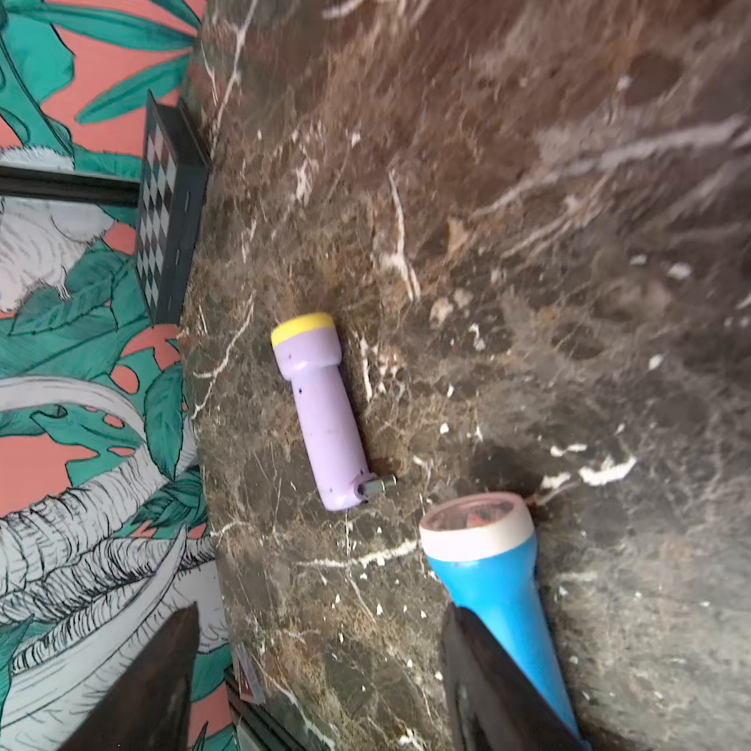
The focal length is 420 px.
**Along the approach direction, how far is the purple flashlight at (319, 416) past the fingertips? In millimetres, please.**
Estimated 177 millimeters.

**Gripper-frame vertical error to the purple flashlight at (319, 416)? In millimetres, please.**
You'd move 53 millimeters down.

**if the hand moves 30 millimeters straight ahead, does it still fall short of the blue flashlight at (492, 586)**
yes

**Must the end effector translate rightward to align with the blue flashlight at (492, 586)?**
yes

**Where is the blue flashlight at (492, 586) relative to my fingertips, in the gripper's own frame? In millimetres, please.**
Go 70 millimeters right, 56 millimeters down and 57 millimeters forward.

